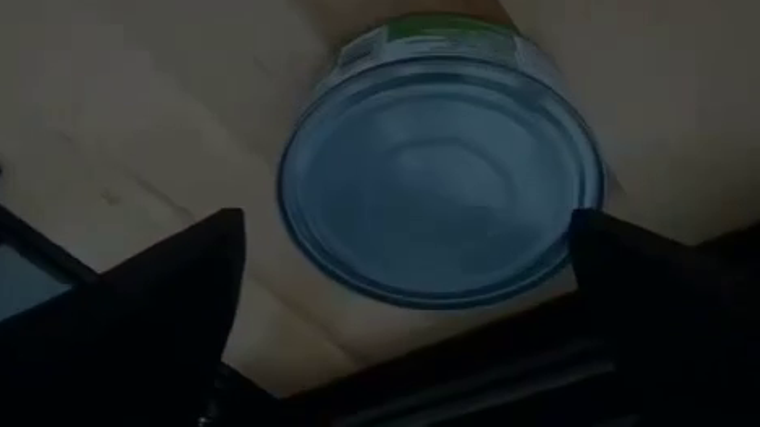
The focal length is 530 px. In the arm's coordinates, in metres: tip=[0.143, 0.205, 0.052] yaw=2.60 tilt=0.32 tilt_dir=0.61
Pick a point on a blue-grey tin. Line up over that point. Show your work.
Blue-grey tin: pixel (442, 181)
Spot straight below the gripper: (413, 163)
Gap right in the image ≈ 0.007 m
Gap up in the image ≈ -0.005 m
Image right, in the arm's axes = (cos(yaw), sin(yaw)) = (cos(2.60), sin(2.60)) = (-0.857, 0.516)
Image up, in the arm's axes = (-sin(yaw), cos(yaw)) = (-0.516, -0.857)
Move = gap right × image right + gap up × image up = 0.007 × (-0.857, 0.516) + (-0.005) × (-0.516, -0.857) = (-0.003, 0.008) m
Goal = tip + move = (0.143, 0.205) + (-0.003, 0.008) = (0.140, 0.213) m
Length of the move = √((-0.003)² + 0.008²) = 0.009 m
Lined up already (within 0.02 m)? 0.009 < 0.02, so yes
